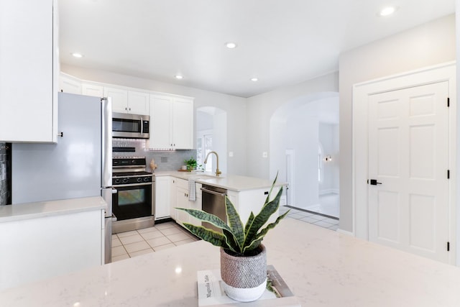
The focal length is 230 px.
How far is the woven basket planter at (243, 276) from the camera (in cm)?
61.3
